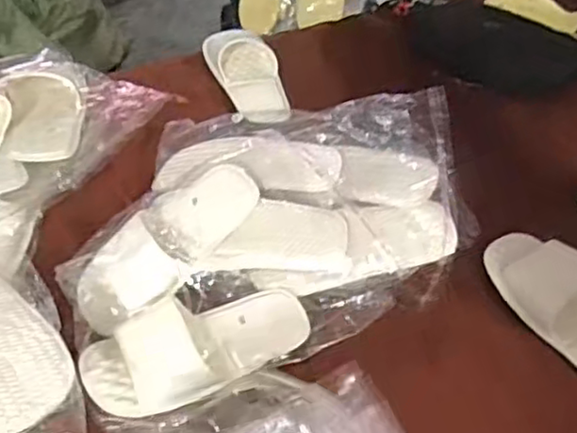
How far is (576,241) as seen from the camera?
0.84m

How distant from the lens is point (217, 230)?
0.73 m

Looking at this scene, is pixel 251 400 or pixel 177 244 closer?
pixel 251 400

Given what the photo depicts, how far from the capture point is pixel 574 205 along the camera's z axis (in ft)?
2.83

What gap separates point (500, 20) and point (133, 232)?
0.71m

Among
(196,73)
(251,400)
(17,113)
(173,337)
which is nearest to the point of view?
(251,400)

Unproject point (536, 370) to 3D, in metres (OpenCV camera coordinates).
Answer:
(0.254, 0.158, 0.691)

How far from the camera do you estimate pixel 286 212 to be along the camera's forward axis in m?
0.74

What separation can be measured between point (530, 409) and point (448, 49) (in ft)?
2.06

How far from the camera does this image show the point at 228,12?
5.480 feet

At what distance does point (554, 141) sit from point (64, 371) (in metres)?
0.70

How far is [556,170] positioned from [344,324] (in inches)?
15.30

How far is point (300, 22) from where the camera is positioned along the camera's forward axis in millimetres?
1617

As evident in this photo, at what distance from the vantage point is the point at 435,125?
0.79 m

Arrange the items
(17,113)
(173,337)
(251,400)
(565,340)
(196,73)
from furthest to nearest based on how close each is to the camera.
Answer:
(196,73)
(17,113)
(565,340)
(173,337)
(251,400)

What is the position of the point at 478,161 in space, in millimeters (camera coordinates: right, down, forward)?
(260, -75, 933)

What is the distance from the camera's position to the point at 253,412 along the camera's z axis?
56.4 centimetres

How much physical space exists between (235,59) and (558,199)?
0.49 metres

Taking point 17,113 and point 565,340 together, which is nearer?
point 565,340

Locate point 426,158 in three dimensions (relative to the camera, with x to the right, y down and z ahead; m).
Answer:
(0.157, -0.065, 0.770)

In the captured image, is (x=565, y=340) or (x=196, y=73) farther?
(x=196, y=73)

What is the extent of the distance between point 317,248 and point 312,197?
6.8 centimetres

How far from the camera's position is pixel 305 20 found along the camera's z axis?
1618 mm
